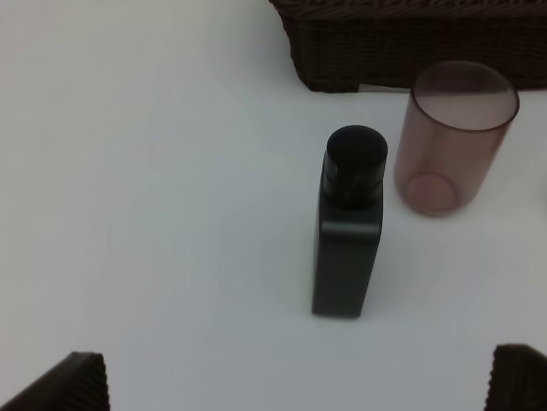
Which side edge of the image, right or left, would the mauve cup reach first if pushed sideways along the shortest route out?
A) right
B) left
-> A
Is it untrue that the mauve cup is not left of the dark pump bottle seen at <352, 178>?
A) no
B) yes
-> A
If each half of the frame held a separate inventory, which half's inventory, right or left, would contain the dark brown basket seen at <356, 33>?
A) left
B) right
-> B
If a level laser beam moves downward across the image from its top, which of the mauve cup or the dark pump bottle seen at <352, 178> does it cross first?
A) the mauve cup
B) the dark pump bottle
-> A
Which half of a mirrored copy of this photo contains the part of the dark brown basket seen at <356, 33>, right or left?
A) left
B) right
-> A
